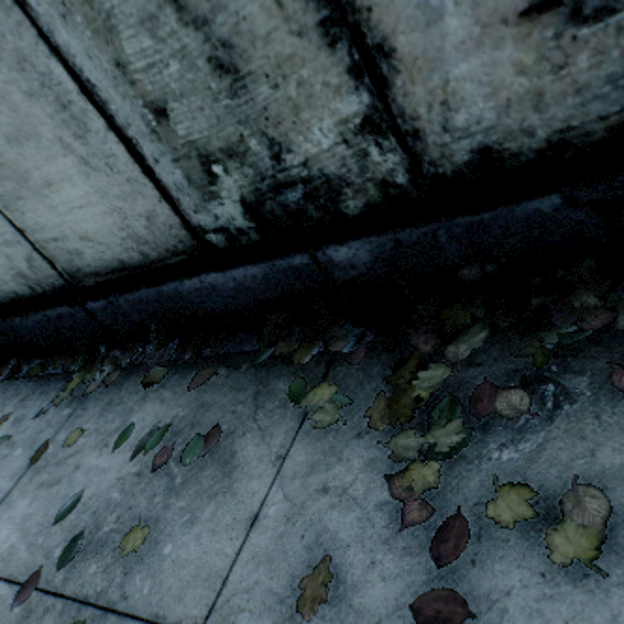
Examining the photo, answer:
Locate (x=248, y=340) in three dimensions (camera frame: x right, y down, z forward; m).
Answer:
(-0.34, 0.15, 3.25)

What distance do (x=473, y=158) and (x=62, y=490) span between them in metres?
2.52

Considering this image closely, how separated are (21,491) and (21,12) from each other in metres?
2.36

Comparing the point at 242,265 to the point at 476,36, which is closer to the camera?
the point at 476,36

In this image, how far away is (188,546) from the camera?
7.55 ft

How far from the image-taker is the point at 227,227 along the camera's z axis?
2.83 m

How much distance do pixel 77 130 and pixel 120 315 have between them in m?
1.27

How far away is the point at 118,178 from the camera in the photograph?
114 inches

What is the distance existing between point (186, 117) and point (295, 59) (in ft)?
1.95

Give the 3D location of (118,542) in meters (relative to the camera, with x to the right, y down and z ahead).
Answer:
(-0.80, 0.96, 2.53)

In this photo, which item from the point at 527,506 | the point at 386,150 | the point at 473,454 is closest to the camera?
the point at 527,506

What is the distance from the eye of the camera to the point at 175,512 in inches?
98.0

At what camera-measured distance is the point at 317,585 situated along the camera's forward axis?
1823mm

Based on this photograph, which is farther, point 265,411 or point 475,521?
point 265,411

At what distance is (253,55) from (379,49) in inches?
18.7

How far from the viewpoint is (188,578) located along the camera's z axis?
2.18 m

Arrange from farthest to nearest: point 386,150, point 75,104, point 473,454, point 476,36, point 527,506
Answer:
point 75,104 > point 386,150 > point 473,454 > point 476,36 > point 527,506

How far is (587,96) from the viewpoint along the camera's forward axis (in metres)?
1.78

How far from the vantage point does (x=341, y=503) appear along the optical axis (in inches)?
81.1

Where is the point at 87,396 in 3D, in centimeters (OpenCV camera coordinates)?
(-138, 52, 377)

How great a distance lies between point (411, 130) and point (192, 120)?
0.93 m

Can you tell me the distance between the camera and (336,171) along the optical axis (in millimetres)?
2355

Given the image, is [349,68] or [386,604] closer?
[386,604]
